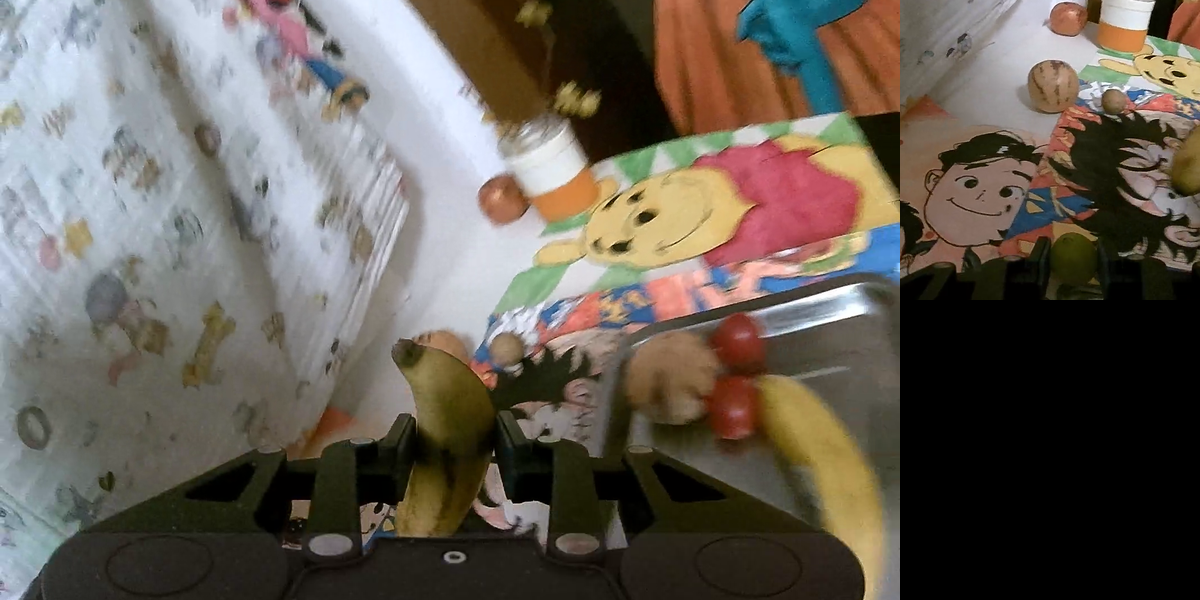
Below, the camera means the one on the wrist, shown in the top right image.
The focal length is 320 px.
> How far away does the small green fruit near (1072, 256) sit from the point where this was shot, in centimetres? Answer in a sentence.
The small green fruit near (1072, 256) has a depth from the camera of 13.7 centimetres.
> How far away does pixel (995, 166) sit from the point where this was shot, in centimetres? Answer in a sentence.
Pixel (995, 166) has a depth from the camera of 24.1 centimetres.
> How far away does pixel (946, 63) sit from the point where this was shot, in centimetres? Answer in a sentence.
Pixel (946, 63) has a depth from the camera of 26.8 centimetres.
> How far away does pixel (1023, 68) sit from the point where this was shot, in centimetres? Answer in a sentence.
Pixel (1023, 68) has a depth from the camera of 38.6 centimetres.
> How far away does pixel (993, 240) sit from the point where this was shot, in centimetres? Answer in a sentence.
Pixel (993, 240) has a depth from the camera of 18.5 centimetres.
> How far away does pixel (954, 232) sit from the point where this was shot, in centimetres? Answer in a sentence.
Pixel (954, 232) has a depth from the camera of 18.8 centimetres.
